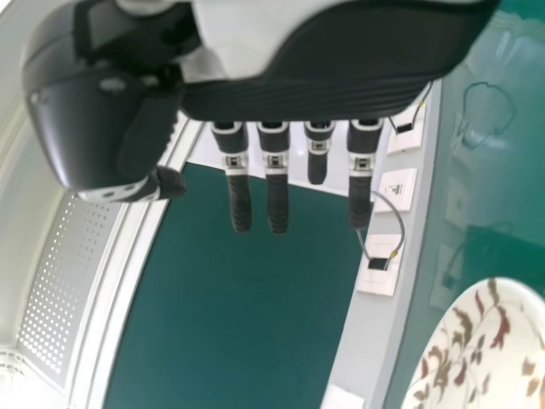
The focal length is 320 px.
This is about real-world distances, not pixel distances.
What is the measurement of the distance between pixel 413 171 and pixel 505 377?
0.53 meters

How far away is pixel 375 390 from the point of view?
487mm

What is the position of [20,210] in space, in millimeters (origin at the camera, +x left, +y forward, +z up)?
(746, 698, -16)

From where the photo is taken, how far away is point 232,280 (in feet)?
2.28

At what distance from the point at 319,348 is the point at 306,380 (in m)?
0.07

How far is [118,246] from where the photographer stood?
762 mm

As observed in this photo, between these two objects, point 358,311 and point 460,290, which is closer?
point 460,290

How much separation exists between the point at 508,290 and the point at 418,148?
536 millimetres

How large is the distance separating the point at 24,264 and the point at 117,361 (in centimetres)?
43.0

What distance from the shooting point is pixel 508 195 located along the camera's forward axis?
24.8 cm

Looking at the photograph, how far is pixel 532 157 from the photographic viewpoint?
8.31 inches

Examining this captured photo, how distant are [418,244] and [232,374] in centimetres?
45.9

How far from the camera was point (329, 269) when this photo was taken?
67.1 cm

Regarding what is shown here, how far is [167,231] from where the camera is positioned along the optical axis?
0.76 meters

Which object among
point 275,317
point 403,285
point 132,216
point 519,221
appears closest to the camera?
point 519,221

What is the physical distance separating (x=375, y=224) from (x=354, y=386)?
1.059ft

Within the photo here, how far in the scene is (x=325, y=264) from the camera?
0.68m

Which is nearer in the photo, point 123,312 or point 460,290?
point 460,290

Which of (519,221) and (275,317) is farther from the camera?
(275,317)

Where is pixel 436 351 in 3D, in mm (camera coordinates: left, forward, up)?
(-146, 284, -147)

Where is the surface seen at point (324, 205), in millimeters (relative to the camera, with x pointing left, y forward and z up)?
(-76, 729, -2)

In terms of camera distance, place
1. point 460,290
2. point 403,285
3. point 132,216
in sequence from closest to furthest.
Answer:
1. point 460,290
2. point 403,285
3. point 132,216

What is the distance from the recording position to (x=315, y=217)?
2.365 ft
